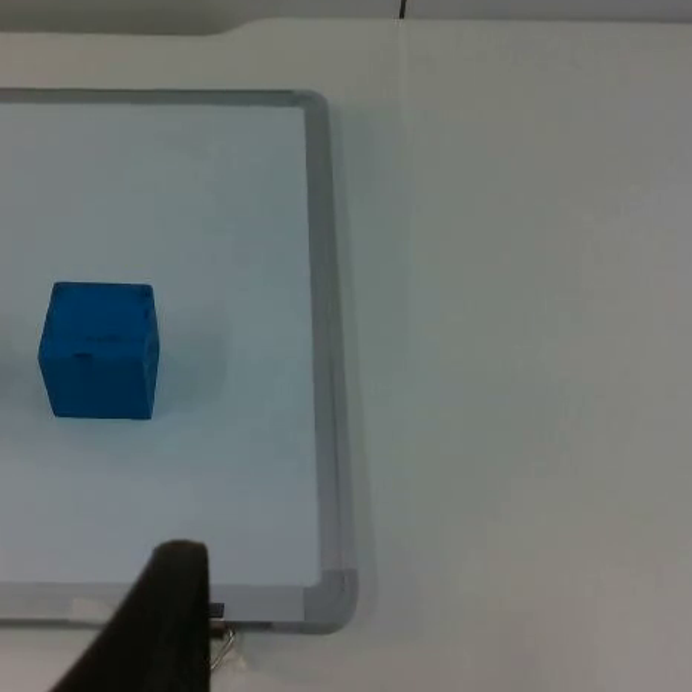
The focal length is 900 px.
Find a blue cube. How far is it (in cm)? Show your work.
Position in the image: (98, 351)
Edges: (97, 418), (101, 284)
Apparent size = √((101 - 97)² + (418 - 284)²) = 134 px
Physical size ≈ 6.7 cm
Distance from the camera = focal length · physical size / apparent size = 900 · 6.7 / 134 = 45.0 cm
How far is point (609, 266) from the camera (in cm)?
53.0
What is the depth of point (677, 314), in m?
0.506
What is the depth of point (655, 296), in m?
0.515
